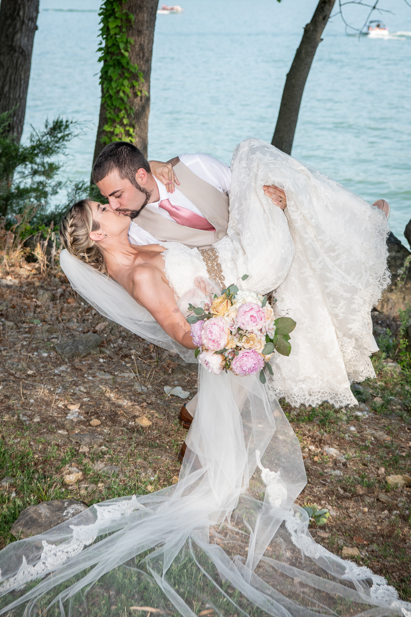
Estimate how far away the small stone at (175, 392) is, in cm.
438.7
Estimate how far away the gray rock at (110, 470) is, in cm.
337.7
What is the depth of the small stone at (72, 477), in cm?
326.2
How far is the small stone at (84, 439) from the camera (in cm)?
366.0
